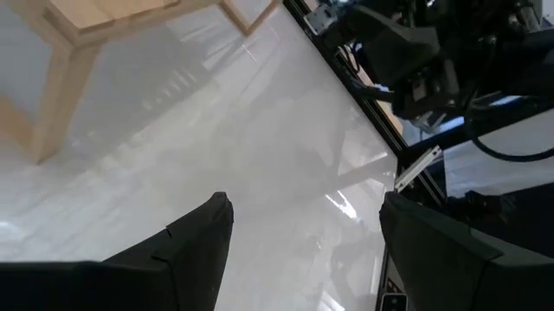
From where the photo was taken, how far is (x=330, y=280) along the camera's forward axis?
1.337ft

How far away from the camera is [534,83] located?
0.245 metres

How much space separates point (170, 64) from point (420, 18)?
0.952 feet

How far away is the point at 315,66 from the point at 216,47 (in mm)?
266

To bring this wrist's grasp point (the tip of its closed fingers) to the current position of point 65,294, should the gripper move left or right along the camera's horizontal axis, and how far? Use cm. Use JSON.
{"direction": "left", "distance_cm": 3.8}

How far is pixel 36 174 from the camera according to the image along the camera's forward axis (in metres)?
0.225

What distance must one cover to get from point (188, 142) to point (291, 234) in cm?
18.5

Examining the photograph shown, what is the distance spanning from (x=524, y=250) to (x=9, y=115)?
0.327 metres

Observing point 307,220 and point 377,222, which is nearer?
point 307,220

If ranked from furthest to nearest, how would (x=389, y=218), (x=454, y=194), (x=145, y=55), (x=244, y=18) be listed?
(x=454, y=194), (x=244, y=18), (x=145, y=55), (x=389, y=218)

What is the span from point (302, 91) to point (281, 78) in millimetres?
54

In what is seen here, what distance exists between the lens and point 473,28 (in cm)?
24.6

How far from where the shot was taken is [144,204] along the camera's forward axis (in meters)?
0.273

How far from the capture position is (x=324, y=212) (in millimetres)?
456

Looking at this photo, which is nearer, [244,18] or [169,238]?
[169,238]

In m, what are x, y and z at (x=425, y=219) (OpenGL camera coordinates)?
(0.041, -0.017, -0.078)

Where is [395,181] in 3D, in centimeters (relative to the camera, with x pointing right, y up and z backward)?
(28.6, -5.7, -69.2)

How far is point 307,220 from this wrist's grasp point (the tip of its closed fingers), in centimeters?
32.5

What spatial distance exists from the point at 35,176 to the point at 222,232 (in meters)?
0.224

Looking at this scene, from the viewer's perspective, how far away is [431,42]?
224mm

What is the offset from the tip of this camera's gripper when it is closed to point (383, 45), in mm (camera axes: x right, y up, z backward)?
(77, 114, -124)

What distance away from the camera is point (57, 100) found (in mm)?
165

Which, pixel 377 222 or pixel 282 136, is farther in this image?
pixel 377 222

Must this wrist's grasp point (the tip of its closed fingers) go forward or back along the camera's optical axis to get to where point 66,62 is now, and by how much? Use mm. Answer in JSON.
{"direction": "forward", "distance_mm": 32}

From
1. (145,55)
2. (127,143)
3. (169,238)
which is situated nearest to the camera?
(169,238)

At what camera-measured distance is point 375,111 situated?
0.727 meters

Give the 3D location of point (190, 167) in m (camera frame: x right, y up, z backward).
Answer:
(-0.103, -0.010, -0.322)
